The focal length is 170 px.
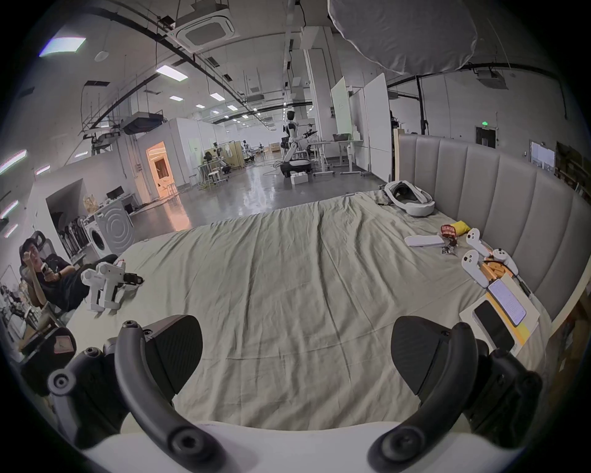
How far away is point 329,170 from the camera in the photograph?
4.019m

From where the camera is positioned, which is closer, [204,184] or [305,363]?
[305,363]

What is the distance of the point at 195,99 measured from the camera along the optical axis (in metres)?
4.623

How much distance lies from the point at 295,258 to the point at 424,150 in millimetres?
806

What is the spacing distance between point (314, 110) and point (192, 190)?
190.77 inches

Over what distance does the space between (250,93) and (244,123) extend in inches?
57.60

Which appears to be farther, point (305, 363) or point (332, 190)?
point (332, 190)

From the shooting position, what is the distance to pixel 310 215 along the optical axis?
0.827 meters

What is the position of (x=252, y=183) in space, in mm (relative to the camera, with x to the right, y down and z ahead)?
(-1103, -1385, 4276)

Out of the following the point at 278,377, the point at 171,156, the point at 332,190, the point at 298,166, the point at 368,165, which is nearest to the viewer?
the point at 278,377

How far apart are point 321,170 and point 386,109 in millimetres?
2176

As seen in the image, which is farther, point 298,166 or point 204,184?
point 204,184

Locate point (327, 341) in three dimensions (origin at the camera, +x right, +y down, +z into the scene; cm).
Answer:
(6.5, 21.1, 31.1)

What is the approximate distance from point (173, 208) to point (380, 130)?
5027 millimetres

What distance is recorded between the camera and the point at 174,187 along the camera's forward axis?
563.8cm

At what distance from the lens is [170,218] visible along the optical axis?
3.267m

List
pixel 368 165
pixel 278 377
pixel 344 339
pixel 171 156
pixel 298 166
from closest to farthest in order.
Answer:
1. pixel 278 377
2. pixel 344 339
3. pixel 368 165
4. pixel 298 166
5. pixel 171 156

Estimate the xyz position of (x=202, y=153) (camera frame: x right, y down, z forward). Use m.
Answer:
(-3.849, -3.439, 6.036)

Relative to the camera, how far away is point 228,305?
0.424 m

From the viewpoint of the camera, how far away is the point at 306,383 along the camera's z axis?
24.2 centimetres

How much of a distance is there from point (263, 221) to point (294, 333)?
1.992 feet

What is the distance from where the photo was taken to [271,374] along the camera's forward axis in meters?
0.262

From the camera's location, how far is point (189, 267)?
602mm
